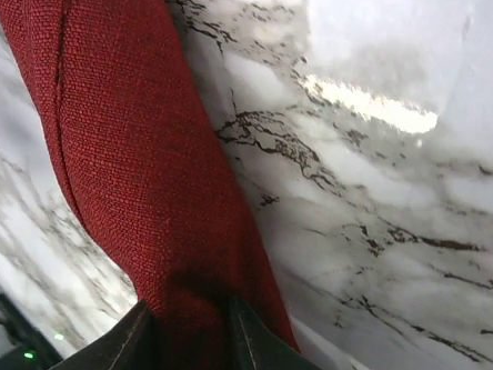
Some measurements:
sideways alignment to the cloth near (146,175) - Left by 11 millimeters
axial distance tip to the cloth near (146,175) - 9 millimeters
